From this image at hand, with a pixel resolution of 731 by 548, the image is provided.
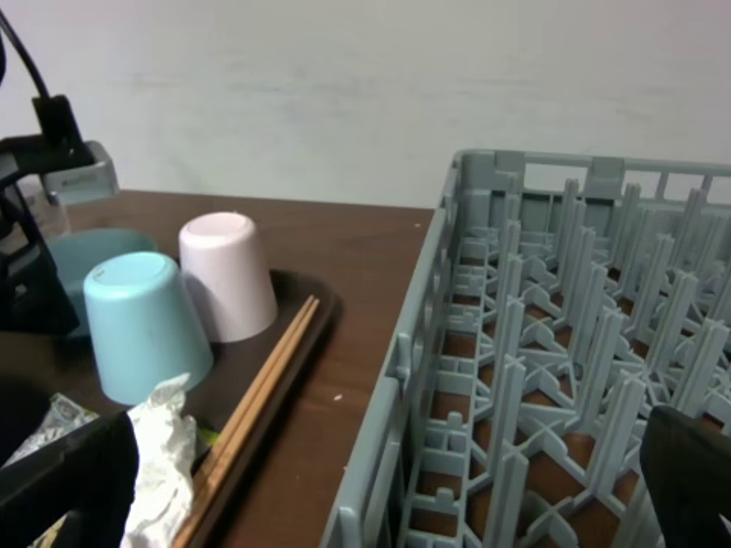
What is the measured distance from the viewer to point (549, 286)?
17.10 inches

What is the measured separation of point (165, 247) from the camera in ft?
1.769

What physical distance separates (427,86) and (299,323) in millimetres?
316

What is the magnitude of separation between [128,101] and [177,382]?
0.473 meters

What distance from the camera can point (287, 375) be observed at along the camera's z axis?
0.348 metres

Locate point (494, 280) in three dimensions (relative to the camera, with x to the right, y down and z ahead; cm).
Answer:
(11.4, 0.6, 43.4)

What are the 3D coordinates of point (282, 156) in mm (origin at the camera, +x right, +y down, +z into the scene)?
(-103, -148, 626)

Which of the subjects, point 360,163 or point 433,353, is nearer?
point 433,353

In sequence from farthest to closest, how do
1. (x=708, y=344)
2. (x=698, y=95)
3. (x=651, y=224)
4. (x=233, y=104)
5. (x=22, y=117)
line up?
(x=22, y=117) > (x=233, y=104) > (x=698, y=95) > (x=651, y=224) > (x=708, y=344)

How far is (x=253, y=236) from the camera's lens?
37.8 cm

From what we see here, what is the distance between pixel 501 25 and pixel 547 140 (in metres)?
0.134

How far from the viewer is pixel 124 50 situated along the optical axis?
598mm

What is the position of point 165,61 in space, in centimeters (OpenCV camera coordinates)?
(-23.7, -25.2, 59.6)

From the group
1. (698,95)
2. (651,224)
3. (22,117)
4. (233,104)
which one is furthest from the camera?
(22,117)

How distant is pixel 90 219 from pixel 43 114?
1.020 feet

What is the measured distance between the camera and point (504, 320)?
0.972 feet

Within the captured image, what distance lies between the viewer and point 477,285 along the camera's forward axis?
1.426 feet

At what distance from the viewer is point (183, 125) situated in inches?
24.87

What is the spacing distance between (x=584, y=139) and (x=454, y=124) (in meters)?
0.146

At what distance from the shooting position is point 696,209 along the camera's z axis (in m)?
0.411

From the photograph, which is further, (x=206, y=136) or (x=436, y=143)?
(x=206, y=136)

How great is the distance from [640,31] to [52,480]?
58.7 cm
